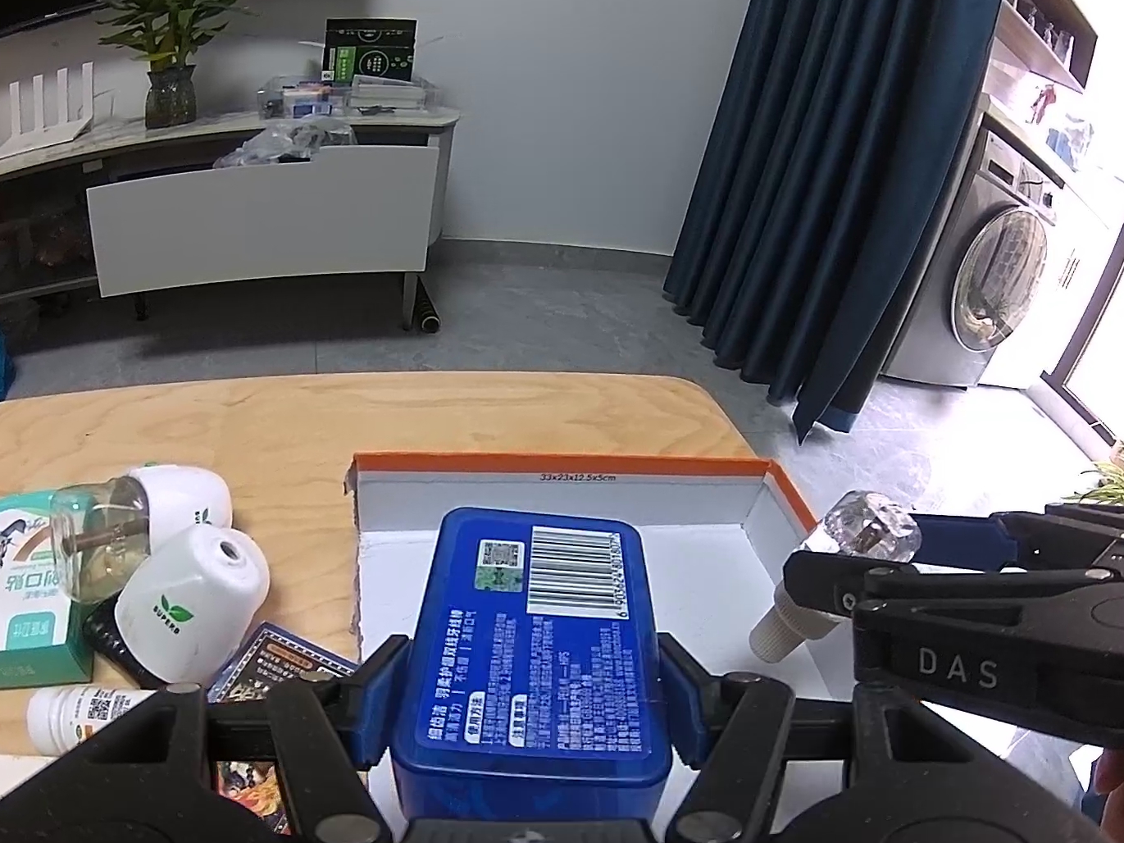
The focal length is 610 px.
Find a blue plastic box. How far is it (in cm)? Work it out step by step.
Location: (534, 644)
Edges: (407, 663), (657, 663)
Size in pixels = 657 - 407 = 250 px
True size ≈ 5.4 cm
Depth = focal length · true size / size in pixels = 610 · 5.4 / 250 = 13.2 cm
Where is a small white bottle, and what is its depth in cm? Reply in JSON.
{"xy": [84, 714], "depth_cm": 16.9}
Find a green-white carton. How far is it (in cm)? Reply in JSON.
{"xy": [13, 603], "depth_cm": 19.2}
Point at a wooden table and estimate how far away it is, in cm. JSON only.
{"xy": [206, 434], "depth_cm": 33.8}
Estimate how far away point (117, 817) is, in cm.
5.2
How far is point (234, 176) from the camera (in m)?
0.782
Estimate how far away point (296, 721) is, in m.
0.085
